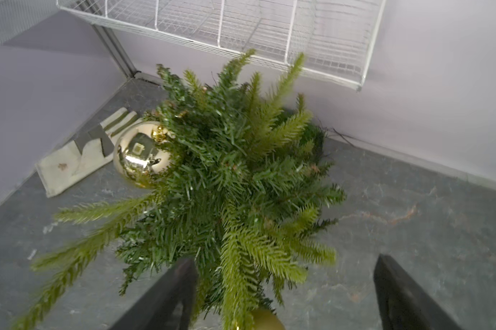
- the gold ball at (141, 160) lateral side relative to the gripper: left
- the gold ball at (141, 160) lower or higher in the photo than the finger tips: higher
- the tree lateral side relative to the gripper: left
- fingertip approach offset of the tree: 12.9 centimetres
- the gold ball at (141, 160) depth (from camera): 19.8 centimetres
